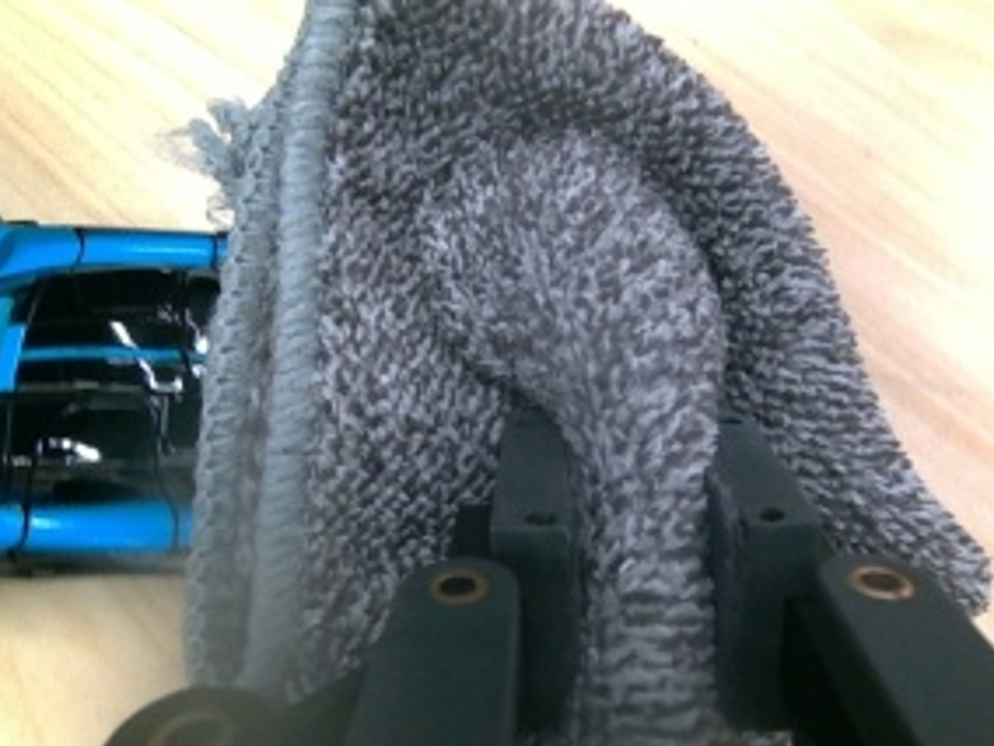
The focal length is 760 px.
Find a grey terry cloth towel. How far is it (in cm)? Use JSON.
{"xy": [523, 236], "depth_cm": 8.7}
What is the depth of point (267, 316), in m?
0.088
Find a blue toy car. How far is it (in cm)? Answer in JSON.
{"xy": [12, 334], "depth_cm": 12.8}
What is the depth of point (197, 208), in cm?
17.3
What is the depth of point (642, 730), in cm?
7.1
